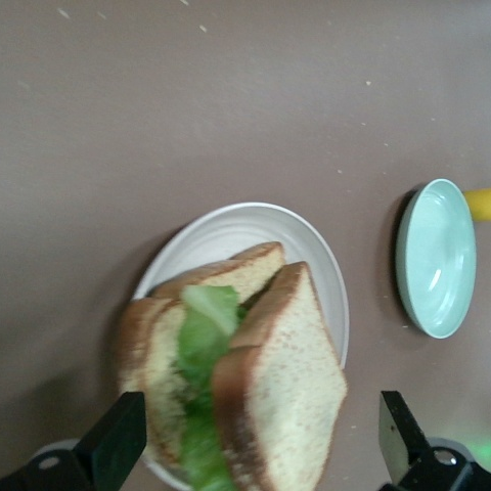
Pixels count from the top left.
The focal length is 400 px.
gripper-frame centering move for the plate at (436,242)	right 21 centimetres; up 4 centimetres
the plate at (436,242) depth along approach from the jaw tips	37 centimetres
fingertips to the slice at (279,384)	5 centimetres
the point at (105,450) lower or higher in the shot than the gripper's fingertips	lower
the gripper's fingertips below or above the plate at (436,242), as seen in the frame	below
